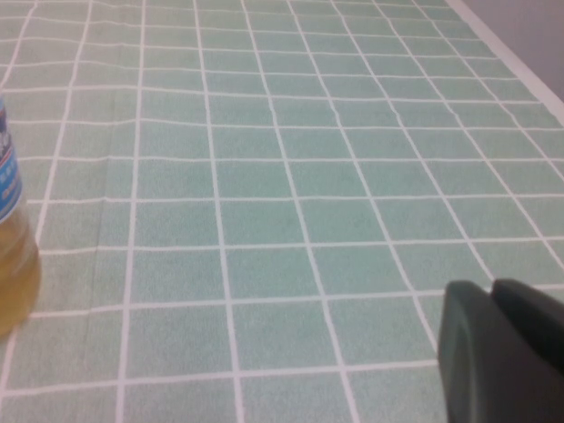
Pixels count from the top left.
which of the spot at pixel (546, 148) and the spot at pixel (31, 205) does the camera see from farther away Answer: the spot at pixel (546, 148)
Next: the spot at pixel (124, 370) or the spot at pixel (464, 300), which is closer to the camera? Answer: the spot at pixel (464, 300)
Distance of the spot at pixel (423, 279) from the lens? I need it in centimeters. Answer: roughly 34.1 cm
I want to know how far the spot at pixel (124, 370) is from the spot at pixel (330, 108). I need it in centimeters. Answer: roughly 30.8 cm
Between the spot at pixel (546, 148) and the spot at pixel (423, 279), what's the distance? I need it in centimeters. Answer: roughly 22.5 cm
